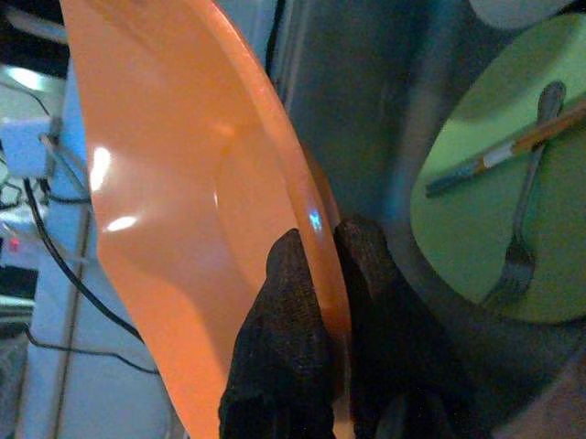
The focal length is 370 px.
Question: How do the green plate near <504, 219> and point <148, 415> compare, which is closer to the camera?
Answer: the green plate near <504, 219>

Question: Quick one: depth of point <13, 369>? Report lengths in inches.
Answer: 16 in

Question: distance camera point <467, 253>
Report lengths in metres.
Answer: 0.33 m

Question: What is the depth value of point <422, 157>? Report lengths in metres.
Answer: 0.42 m

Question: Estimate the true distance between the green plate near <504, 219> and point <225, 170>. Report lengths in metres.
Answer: 0.24 m

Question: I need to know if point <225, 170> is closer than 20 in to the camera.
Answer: yep

